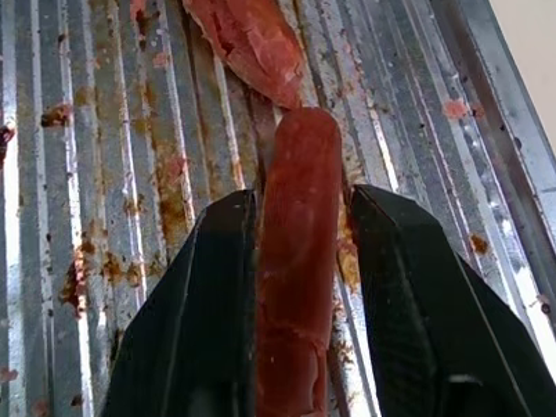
Prompt: Out of the spot at pixel x=109, y=190 and the sausage located at x=296, y=244, which is closer in?
Response: the sausage located at x=296, y=244

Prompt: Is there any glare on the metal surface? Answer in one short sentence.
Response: Yes, bright reflections run along the metal ridges.

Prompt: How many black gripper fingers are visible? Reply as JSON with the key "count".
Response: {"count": 2}

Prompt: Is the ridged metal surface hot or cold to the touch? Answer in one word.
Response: Unknown

